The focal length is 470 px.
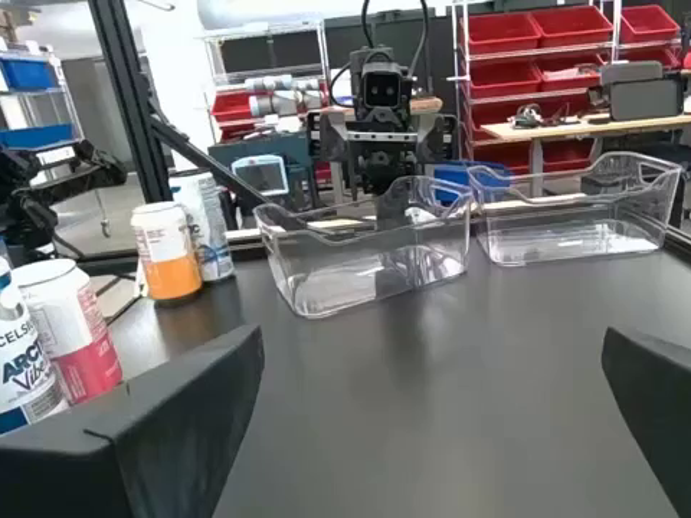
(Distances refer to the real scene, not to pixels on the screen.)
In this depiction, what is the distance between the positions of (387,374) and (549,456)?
15.1 cm

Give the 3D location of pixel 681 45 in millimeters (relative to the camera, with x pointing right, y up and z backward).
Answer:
(2023, 1291, -2622)

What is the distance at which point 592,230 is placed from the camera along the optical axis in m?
0.581

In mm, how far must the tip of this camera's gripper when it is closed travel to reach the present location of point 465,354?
325

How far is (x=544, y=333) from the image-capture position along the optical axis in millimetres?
426

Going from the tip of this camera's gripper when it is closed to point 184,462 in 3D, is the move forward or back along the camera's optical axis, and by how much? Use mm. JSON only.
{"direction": "back", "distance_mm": 30}

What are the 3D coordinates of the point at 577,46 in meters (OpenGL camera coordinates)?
(1.395, 1.276, -2.679)

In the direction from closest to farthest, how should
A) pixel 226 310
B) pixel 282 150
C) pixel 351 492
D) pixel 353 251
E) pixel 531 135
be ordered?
pixel 351 492 < pixel 353 251 < pixel 226 310 < pixel 531 135 < pixel 282 150

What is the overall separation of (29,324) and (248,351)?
1.111 ft

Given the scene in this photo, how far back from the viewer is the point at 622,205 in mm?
564

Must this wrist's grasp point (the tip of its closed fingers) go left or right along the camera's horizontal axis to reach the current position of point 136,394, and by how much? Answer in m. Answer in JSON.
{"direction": "left", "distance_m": 0.052}

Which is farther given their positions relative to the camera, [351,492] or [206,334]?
[206,334]

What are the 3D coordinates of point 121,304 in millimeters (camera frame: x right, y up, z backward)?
(-295, -60, -650)

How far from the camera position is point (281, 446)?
341mm

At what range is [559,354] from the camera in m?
0.391

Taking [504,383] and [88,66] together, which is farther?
[88,66]

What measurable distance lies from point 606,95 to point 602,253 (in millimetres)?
2307

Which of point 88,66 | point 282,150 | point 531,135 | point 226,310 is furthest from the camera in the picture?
point 88,66

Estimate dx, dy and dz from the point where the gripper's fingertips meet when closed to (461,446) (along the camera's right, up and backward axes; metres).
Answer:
(0.058, -0.109, -0.203)

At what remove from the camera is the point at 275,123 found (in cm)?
263.3

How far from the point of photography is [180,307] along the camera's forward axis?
0.610m

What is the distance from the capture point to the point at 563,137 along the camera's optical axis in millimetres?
2228

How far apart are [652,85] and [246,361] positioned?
2868 millimetres

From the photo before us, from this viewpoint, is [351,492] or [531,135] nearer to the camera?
[351,492]

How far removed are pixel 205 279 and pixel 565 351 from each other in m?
0.480

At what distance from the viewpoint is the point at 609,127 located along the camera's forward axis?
221.1cm

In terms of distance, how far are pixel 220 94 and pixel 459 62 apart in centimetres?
172.2
